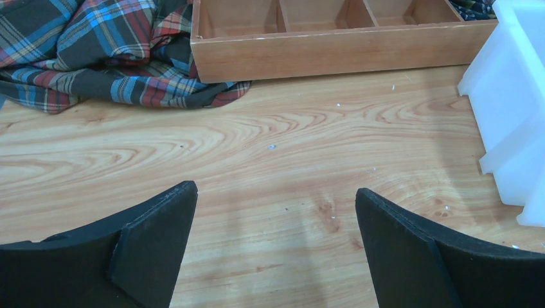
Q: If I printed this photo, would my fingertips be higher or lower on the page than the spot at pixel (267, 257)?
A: The fingertips are higher in the photo.
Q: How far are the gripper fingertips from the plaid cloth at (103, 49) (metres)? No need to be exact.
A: It measures 0.25m.
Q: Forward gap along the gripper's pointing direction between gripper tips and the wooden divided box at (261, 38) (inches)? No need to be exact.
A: 6in.
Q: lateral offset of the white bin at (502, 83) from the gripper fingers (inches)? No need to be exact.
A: Looks like 7in to the right.
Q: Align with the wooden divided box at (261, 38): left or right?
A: Pretty sure it's left.
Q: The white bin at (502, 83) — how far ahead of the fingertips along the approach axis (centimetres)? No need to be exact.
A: Looks like 11cm.
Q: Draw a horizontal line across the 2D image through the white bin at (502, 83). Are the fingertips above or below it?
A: The fingertips appear below the white bin at (502, 83) in the 2D image.
